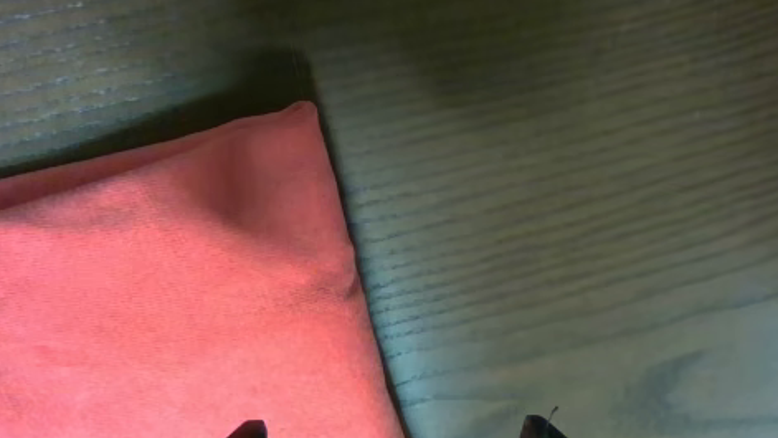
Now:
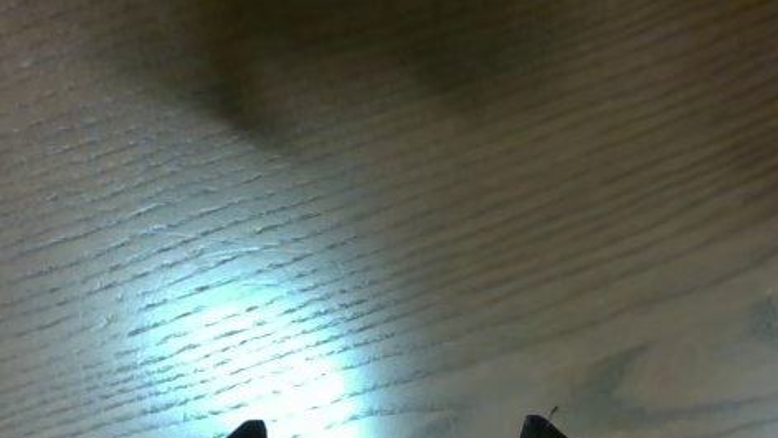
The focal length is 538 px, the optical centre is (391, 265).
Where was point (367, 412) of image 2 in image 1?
[434, 395]
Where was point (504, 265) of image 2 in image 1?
[582, 261]
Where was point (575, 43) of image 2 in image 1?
[675, 53]
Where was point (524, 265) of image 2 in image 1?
[600, 262]
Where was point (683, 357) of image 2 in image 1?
[732, 368]
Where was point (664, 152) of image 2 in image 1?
[741, 166]
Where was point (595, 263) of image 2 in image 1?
[665, 267]
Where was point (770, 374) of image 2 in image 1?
out of view
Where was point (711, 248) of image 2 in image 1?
[771, 263]
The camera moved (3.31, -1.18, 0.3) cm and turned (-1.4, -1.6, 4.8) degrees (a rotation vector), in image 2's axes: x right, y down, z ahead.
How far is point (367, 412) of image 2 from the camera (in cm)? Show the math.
Match in image 1: (434, 395)
Lens distortion: small
With the camera's turn undone = (434, 395) rotated by (1.4, 1.6, -4.8) degrees = (459, 377)
Shift in x = 459 - 367 = 92 px
Pixels from centre = 459 - 391 = 68 px
Depth = (focal length × move right - pixels from centre × move ahead) / shift = (538 × 3.31 - 68 × 0.3) / 92 = (1780.78 - 20.4) / 92 = 1760.38 / 92 = 19.1 cm
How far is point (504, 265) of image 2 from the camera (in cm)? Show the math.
Match in image 1: (582, 261)
Lens distortion: small
With the camera's turn undone = (582, 261) rotated by (1.4, 1.6, -4.8) degrees = (598, 231)
Shift in x = 598 - 504 = 94 px
Pixels from centre = 598 - 391 = 207 px
Depth = (focal length × move right - pixels from centre × move ahead) / shift = (538 × 3.31 - 207 × 0.3) / 94 = (1780.78 - 62.1) / 94 = 1718.68 / 94 = 18.3 cm
